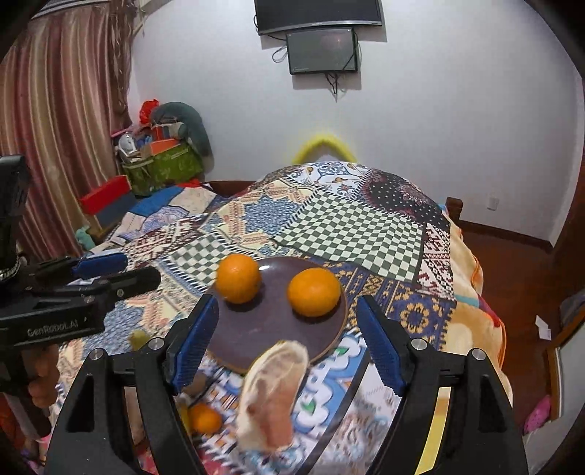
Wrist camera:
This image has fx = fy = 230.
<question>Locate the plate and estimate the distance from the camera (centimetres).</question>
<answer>(x=256, y=340), 25.0cm</answer>
